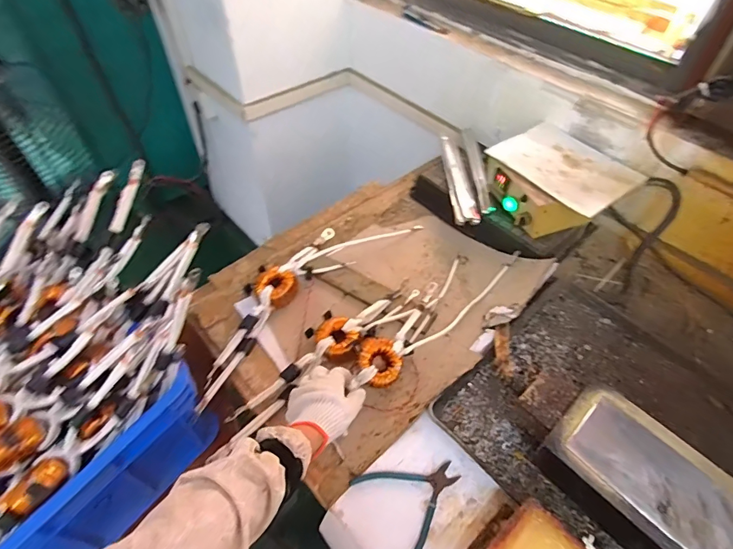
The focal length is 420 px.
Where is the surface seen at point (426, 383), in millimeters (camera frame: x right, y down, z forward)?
(100, 181, 698)

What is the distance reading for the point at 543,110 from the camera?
933 millimetres

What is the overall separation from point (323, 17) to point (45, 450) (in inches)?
50.19

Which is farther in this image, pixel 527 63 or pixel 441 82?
pixel 441 82

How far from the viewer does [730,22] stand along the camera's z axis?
25.28 inches

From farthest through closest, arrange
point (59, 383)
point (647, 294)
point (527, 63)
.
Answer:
point (527, 63) > point (647, 294) > point (59, 383)

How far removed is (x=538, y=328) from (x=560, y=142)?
0.42m

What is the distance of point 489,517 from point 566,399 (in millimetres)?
191

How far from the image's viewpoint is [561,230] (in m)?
0.85

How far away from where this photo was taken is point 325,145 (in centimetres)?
155.5

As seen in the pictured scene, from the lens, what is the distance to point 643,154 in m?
0.81

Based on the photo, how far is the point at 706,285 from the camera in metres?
0.83

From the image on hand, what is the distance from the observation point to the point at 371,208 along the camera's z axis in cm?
99.1

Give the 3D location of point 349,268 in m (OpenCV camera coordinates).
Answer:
(-0.032, -0.013, 0.859)

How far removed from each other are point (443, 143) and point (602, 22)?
0.39m

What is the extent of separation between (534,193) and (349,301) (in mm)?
408

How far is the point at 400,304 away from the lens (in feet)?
2.63

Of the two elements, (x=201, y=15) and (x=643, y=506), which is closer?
(x=643, y=506)

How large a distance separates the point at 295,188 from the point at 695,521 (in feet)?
4.87

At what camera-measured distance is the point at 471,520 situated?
0.56 metres

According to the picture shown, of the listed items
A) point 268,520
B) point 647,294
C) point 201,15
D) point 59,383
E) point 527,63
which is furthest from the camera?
point 201,15

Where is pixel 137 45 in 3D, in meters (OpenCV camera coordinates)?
(-0.808, -0.811, 1.532)
